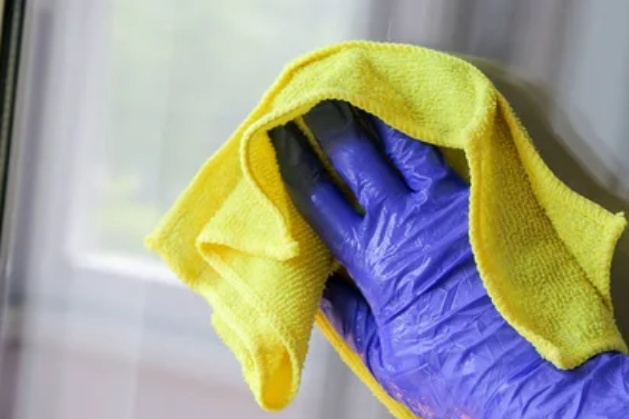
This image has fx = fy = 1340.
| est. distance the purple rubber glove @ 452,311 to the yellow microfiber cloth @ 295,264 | 3 inches |
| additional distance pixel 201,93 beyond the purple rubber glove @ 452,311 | 7 inches |
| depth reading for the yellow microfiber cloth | 26 inches |
